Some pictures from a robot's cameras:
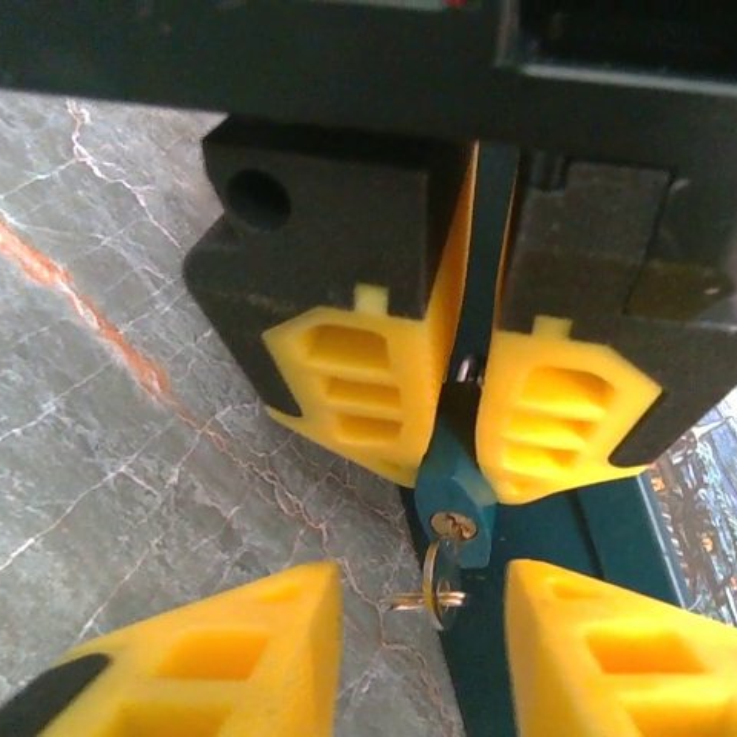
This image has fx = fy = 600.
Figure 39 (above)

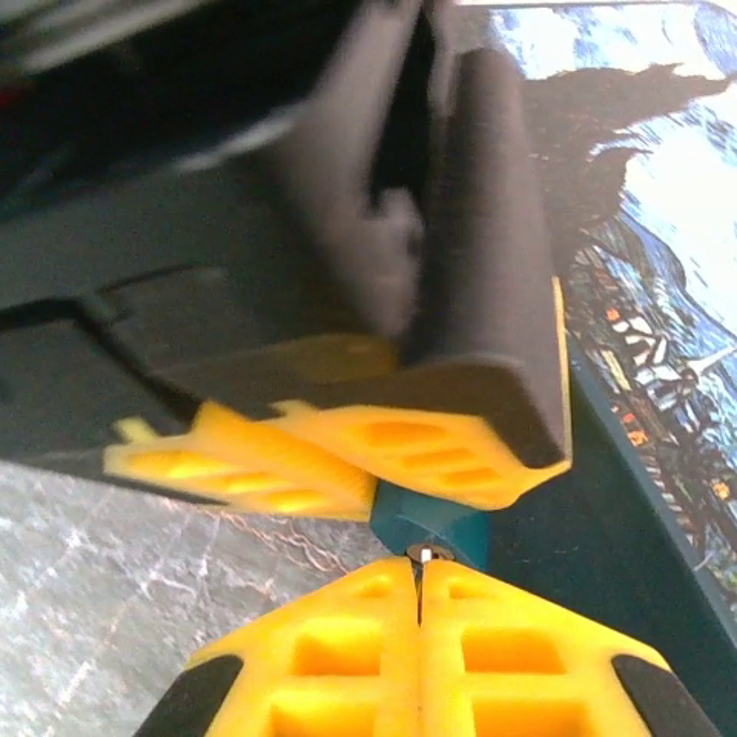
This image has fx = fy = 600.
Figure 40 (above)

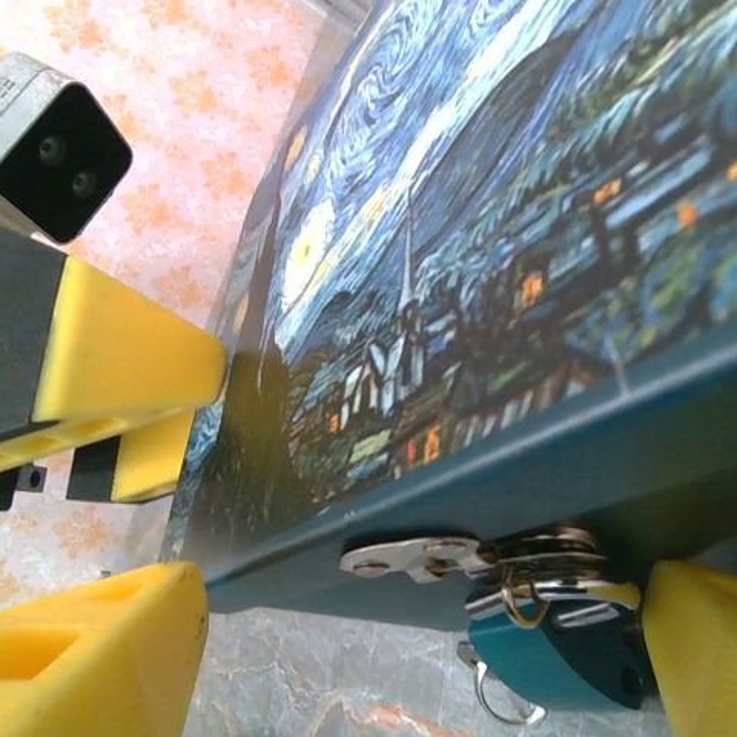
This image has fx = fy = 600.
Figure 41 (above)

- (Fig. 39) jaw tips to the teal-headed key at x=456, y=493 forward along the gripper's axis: 0.01 m
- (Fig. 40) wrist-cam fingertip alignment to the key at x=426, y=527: Left 0.00 m and up 0.01 m
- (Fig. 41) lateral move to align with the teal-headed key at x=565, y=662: Right 0.02 m
